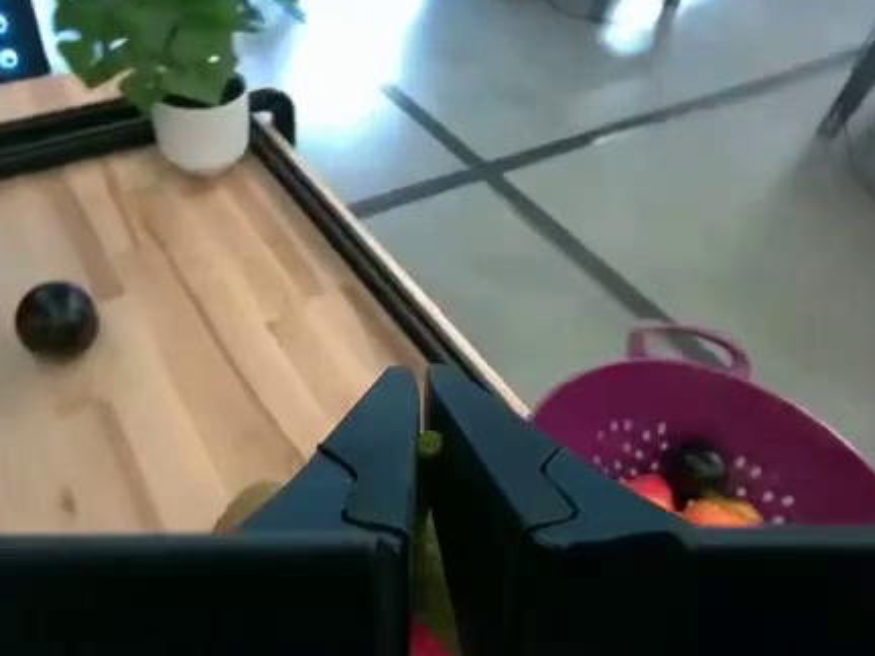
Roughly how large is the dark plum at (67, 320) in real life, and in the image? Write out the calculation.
True size ≈ 5.7 cm
Endpoints: (15, 320), (98, 320)
Size in pixels = 98 - 15 = 83 px
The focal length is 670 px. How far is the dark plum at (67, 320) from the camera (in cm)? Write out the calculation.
Depth = focal length × true size / size in pixels = 670 × 5.7 / 83 = 46.0 cm
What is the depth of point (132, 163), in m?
0.680
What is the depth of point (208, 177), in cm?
67.5
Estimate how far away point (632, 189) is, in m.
2.217
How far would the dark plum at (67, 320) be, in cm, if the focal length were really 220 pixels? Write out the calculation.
Depth = focal length × true size / size in pixels = 220 × 5.7 / 83 = 15.1 cm
